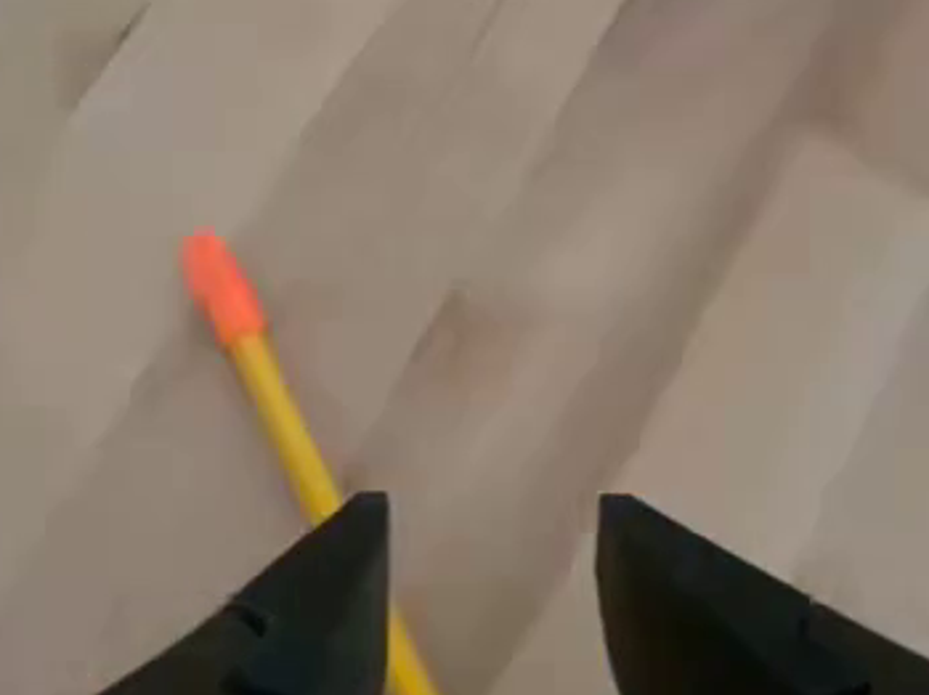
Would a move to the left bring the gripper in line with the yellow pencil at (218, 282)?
yes
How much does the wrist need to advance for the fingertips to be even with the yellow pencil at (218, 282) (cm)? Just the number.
8.1
